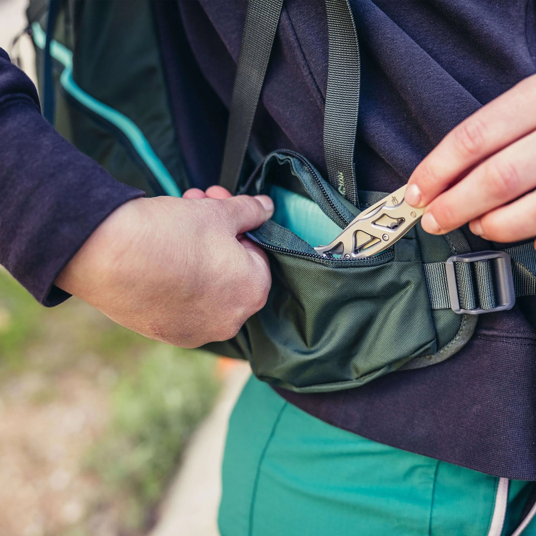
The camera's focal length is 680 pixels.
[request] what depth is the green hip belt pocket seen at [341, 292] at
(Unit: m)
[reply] approximately 0.404 m
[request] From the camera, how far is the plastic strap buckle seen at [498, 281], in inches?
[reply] approximately 15.5 in
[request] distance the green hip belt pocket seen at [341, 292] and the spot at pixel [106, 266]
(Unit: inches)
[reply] approximately 5.5 in
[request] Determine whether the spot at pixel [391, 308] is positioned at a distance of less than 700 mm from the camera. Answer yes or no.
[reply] yes
